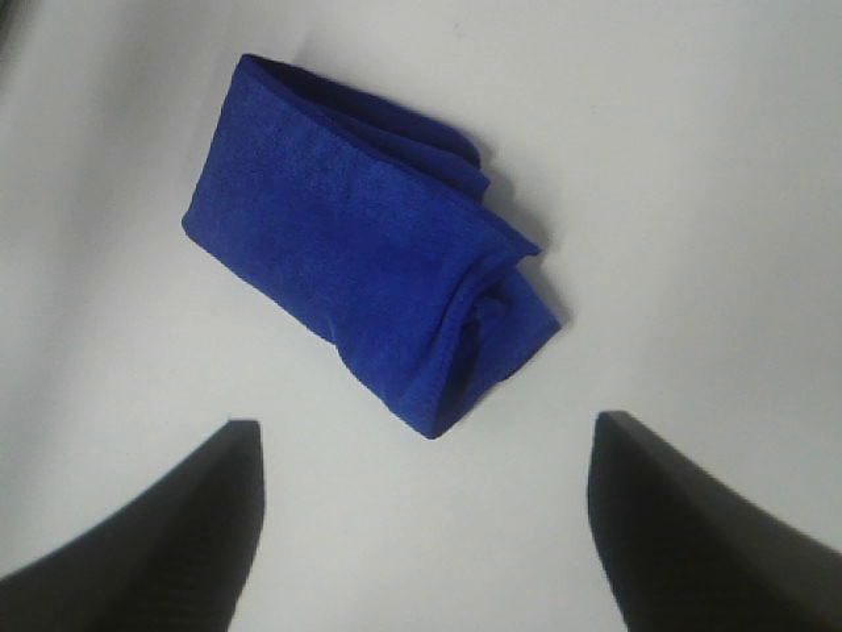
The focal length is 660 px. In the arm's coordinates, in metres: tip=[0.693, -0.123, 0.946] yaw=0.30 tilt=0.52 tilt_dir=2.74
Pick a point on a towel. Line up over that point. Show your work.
Towel: pixel (337, 196)
Where the gripper would land: (587, 347)
Gap right in the picture ≈ -0.103 m
Gap up in the picture ≈ 0.067 m
Picture right, in the arm's axes = (cos(yaw), sin(yaw)) = (cos(0.30), sin(0.30)) = (0.955, 0.296)
Picture up, in the arm's axes = (-sin(yaw), cos(yaw)) = (-0.296, 0.955)
Move = gap right · picture right + gap up · picture up = -0.103 · (0.955, 0.296) + 0.067 · (-0.296, 0.955) = (-0.118, 0.033) m
Goal = tip + move = (0.693, -0.123) + (-0.118, 0.033) = (0.575, -0.090) m
Distance to move = √((-0.118)² + 0.033²) = 0.123 m
Lined up to begin with (within 0.02 m)? 0.123 ≥ 0.02, so no
